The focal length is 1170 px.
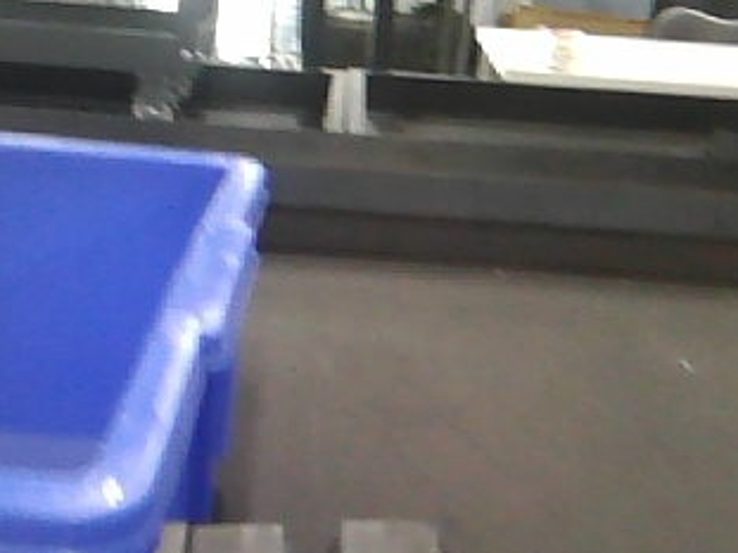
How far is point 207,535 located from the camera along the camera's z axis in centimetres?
10.9

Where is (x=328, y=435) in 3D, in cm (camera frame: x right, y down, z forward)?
(-2.4, 9.3, 68.4)

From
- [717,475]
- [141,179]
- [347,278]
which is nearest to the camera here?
[141,179]

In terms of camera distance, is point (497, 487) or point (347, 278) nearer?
point (497, 487)

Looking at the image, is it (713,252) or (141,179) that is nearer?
(141,179)

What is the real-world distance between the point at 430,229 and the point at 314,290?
12.8cm

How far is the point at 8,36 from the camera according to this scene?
154.5 cm

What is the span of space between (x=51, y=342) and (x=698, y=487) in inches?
14.36

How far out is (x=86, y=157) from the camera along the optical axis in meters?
0.577

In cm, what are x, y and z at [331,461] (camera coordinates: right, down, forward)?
(-2.1, 10.4, 65.8)

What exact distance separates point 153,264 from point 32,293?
66 millimetres

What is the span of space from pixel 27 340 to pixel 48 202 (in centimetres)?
7.6

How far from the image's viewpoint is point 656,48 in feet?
8.335

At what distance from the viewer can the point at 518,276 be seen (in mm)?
970

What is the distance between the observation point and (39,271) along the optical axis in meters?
0.595

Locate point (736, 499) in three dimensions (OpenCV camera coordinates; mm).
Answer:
(201, 123, 660)

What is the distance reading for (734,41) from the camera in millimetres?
2743

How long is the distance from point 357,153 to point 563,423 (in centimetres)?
49.1

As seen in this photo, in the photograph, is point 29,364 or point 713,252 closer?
point 29,364

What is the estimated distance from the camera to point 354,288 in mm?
911

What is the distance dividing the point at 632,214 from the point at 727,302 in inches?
3.98

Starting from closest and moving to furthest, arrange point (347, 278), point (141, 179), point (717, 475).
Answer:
point (141, 179)
point (717, 475)
point (347, 278)

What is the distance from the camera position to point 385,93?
5.993 feet
